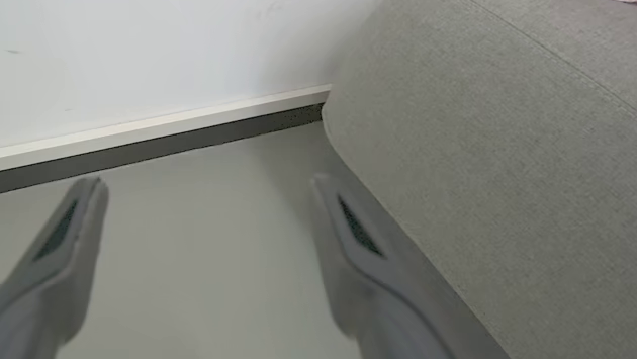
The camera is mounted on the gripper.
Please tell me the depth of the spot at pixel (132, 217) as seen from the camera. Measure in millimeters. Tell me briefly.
586 mm or so.
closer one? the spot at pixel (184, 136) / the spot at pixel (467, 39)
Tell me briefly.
The spot at pixel (467, 39) sits closer.
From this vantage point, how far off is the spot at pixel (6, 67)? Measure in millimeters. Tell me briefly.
It's roughly 442 mm from the lens.
